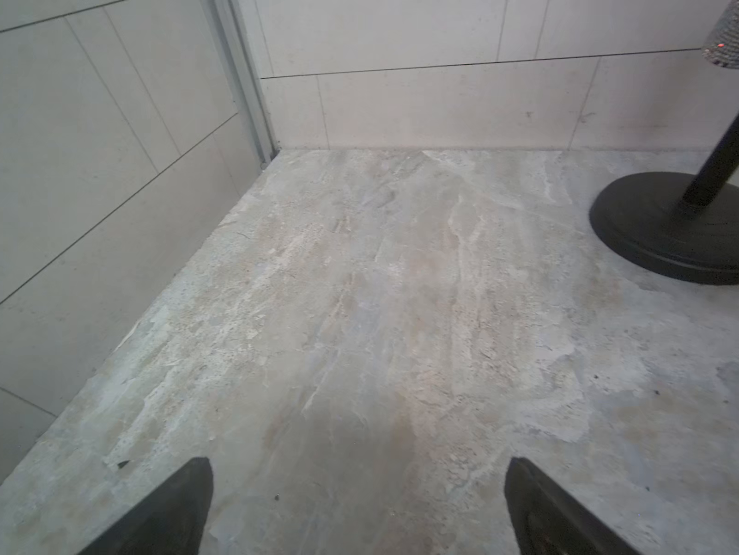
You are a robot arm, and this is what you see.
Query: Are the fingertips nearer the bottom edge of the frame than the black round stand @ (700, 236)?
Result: yes
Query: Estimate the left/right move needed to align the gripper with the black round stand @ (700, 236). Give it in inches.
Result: right by 9.3 inches
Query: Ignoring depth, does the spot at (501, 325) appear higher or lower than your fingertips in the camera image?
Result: higher
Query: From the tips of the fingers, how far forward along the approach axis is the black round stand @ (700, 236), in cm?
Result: 14.6 centimetres
